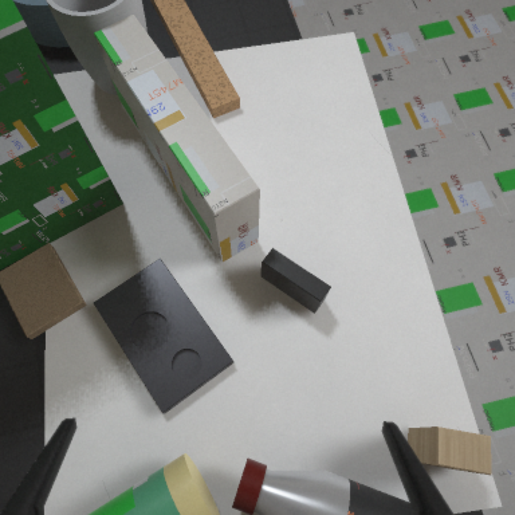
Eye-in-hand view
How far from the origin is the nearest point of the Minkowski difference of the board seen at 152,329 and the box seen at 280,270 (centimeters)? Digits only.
5.6

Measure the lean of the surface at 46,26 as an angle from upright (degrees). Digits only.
0

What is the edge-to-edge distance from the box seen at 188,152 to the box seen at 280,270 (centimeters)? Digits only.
2.1

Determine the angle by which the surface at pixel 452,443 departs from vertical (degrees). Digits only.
90

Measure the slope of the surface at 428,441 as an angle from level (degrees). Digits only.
90

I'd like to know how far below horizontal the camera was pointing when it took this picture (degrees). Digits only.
69

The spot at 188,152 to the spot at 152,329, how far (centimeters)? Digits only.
13.3

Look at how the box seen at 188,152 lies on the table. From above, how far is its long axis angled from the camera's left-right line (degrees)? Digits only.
58

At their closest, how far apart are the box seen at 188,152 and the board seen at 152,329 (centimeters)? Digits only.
3.8

